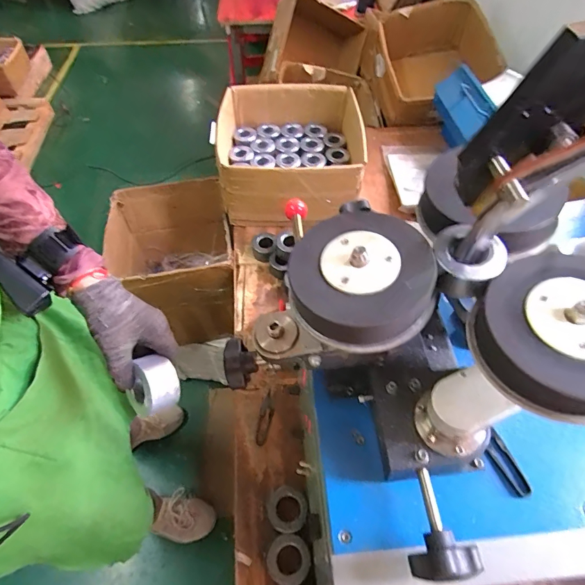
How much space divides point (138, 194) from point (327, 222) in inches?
30.93

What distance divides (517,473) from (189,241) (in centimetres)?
102.2

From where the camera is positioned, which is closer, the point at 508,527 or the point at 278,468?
the point at 508,527

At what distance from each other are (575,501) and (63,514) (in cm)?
61.5

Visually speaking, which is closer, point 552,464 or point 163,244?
point 552,464

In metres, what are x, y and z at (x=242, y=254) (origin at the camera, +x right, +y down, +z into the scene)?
(-0.115, -0.088, 0.906)

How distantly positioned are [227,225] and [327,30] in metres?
1.015

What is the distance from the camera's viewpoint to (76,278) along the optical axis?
15.86 inches

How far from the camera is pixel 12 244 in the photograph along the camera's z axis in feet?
1.324

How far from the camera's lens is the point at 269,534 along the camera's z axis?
1.933ft

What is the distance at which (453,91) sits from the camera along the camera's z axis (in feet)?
3.394

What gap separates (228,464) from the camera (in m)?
1.245

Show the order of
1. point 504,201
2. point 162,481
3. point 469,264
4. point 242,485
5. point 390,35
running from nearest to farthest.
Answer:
1. point 504,201
2. point 469,264
3. point 242,485
4. point 162,481
5. point 390,35

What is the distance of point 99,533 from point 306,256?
1.818 feet

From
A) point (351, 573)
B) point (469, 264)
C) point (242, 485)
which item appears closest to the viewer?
point (469, 264)

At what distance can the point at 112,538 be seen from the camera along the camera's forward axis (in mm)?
621

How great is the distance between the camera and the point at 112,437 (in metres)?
0.683

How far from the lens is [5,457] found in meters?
0.416

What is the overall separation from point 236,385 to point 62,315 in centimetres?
27.7

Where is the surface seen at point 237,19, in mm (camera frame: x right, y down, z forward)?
(-218, -1088, 1565)

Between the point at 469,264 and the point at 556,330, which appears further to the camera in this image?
the point at 469,264

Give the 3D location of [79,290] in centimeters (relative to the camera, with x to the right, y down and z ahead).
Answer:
(-21.9, -0.3, 40.4)

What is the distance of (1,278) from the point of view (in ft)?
1.295
